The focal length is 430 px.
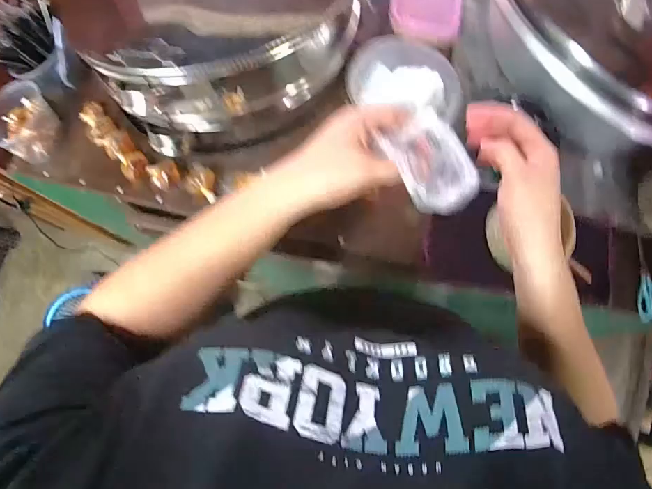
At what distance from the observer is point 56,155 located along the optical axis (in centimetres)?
58.0

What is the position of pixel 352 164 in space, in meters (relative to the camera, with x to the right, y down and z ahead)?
(0.022, -0.064, 0.343)

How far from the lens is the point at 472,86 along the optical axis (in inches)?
23.49

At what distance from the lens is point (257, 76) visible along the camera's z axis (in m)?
0.53

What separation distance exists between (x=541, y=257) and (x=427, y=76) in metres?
0.35

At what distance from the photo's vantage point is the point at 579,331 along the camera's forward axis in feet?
1.05

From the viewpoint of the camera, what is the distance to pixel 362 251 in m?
0.54

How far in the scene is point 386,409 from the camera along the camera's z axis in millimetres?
229

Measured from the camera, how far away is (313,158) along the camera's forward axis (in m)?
0.34

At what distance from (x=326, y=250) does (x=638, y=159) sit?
54.1cm

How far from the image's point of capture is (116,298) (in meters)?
0.32

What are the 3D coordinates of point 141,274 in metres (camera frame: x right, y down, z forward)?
(-0.148, 0.025, 0.324)

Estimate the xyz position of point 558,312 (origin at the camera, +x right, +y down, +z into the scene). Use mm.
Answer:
(192, 56, 312)

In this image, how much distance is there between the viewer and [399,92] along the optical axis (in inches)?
22.47
